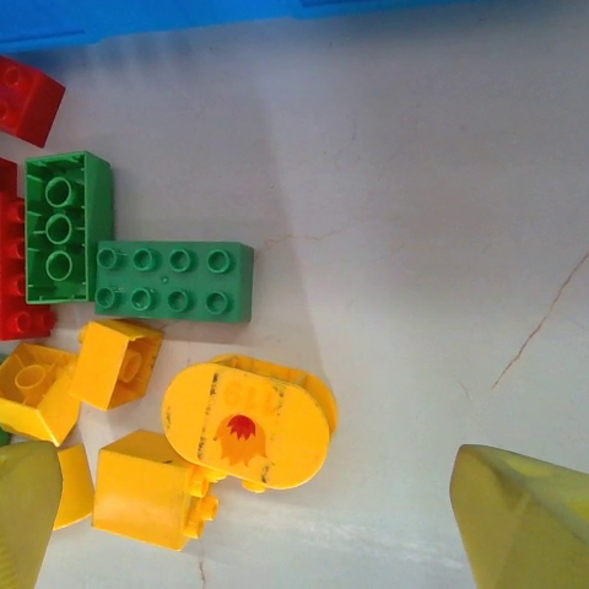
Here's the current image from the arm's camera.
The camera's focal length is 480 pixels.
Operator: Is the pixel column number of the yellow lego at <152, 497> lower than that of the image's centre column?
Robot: Yes.
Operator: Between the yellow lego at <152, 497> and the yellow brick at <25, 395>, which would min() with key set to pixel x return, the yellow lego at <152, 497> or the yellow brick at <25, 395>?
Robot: The yellow brick.
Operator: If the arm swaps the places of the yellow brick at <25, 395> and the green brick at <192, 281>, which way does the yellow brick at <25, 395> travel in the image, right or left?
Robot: Right.
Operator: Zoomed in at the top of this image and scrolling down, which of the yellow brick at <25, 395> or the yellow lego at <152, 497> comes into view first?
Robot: The yellow brick.
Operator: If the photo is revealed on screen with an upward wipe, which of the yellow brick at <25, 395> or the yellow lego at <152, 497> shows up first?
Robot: The yellow lego.
